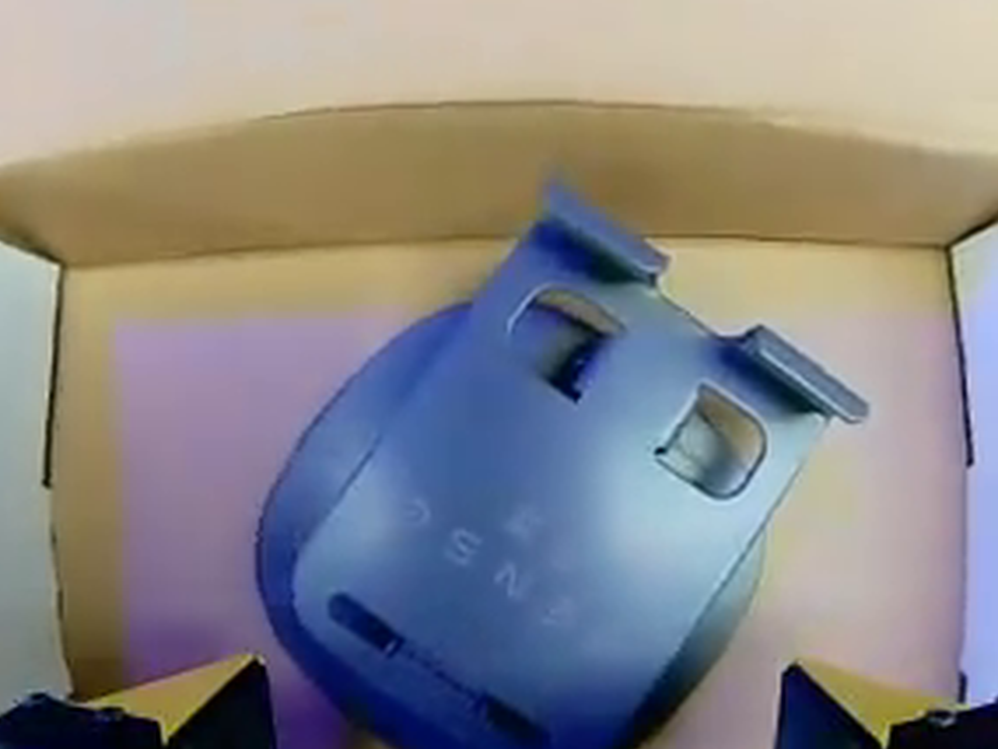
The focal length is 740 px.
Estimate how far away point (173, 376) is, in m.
0.13
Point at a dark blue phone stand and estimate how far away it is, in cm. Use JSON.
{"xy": [523, 533], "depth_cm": 10.5}
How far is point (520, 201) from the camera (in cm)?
11.4
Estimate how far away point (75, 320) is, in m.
0.13
